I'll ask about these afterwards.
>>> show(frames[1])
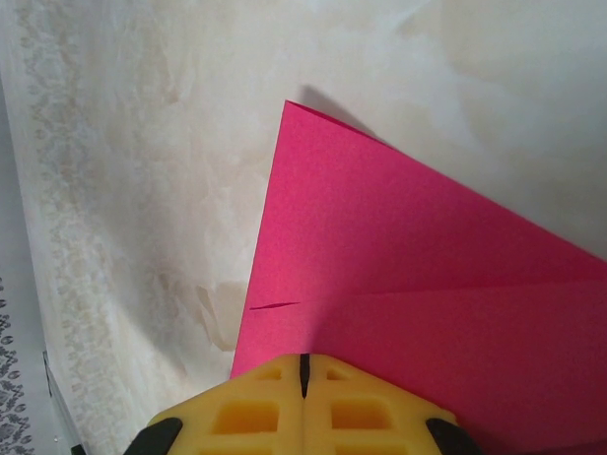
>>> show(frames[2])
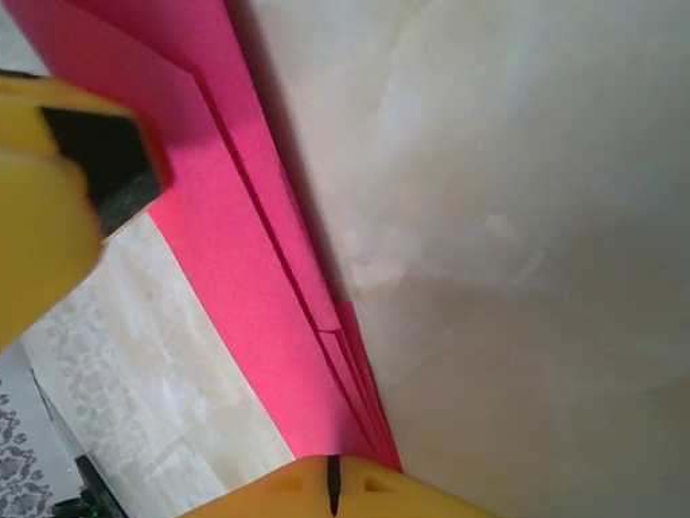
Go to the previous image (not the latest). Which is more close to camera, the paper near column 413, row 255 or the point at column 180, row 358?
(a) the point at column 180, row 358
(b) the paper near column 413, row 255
(b)
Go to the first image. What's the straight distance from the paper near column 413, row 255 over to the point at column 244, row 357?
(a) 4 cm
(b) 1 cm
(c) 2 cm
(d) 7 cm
(d)
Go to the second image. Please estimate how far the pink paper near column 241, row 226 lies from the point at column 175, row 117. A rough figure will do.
2 cm
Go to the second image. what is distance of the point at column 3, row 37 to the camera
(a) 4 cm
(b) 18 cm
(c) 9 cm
(b)
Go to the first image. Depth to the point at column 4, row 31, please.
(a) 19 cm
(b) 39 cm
(b)
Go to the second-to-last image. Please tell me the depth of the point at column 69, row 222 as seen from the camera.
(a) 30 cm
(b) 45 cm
(a)
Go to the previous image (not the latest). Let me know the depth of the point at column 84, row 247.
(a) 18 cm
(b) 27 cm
(b)
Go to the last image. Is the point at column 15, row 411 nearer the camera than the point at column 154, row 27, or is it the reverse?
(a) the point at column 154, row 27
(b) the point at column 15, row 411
(a)
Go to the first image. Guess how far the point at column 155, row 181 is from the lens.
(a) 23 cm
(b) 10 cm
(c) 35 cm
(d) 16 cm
(d)
